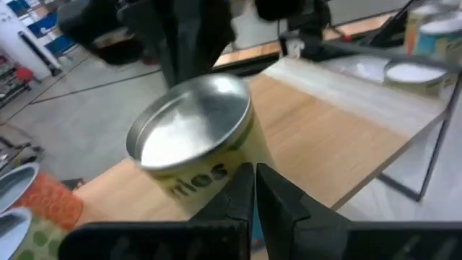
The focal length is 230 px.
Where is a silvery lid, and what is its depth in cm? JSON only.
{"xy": [188, 123], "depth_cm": 11.1}
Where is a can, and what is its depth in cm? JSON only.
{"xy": [31, 235], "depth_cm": 15.7}
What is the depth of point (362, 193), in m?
0.304
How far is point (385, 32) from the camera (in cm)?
49.7
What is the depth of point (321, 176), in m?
0.175
